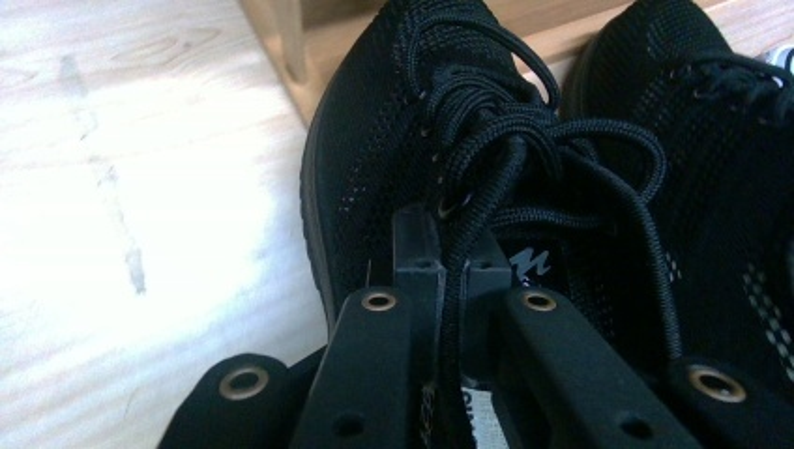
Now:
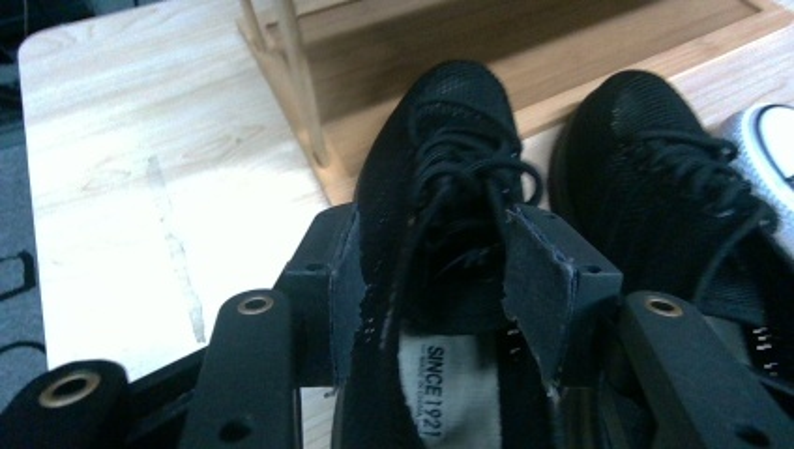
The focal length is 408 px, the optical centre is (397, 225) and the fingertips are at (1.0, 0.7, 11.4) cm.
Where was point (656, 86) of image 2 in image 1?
[692, 12]
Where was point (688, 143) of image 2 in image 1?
[746, 67]
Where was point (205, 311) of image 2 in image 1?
[144, 257]
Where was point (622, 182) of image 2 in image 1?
[669, 111]
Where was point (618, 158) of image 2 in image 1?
[661, 85]
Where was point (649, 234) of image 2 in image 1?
[712, 170]
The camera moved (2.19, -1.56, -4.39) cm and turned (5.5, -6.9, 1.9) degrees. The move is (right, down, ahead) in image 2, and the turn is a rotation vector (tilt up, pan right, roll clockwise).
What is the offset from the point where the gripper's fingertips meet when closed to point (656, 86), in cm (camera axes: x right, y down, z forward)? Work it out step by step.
Match in image 1: (692, 12)
Lens distortion: small
Corrected for the turn = (692, 12) rotated by (-5.5, 6.9, -1.9) degrees = (750, 31)
Shift in x = 750 - 656 = 94 px
Pixels from centre = 750 - 397 = 353 px
Depth = (focal length × move right - pixels from centre × move ahead) / shift = (408 × 2.19 - 353 × (-4.39)) / 94 = (893.52 - (-1549.67)) / 94 = 2443.19 / 94 = 26.0 cm
Right of the camera ≈ 16.7 cm
Down from the camera ≈ -8.9 cm
From the fingertips = (right, down, depth) - fingertips = (16.7, -8.9, 26.0) - (1.0, 0.7, 11.4) = (15.7, -9.6, 14.6) cm
Between the fingers? no
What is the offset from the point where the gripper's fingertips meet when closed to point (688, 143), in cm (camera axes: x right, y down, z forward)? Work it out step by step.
Match in image 1: (746, 67)
Lens distortion: small
Corrected for the turn = (746, 67) rotated by (-5.5, 6.9, -1.9) degrees = (820, 82)
Shift in x = 820 - 688 = 132 px
Pixels from centre = 820 - 397 = 423 px
Depth = (focal length × move right - pixels from centre × move ahead) / shift = (408 × 2.19 - 423 × (-4.39)) / 132 = (893.52 - (-1856.97)) / 132 = 2750.49 / 132 = 20.8 cm
Right of the camera ≈ 15.0 cm
Down from the camera ≈ -4.2 cm
From the fingertips = (right, down, depth) - fingertips = (15.0, -4.2, 20.8) - (1.0, 0.7, 11.4) = (14.0, -4.9, 9.4) cm
Between the fingers? no
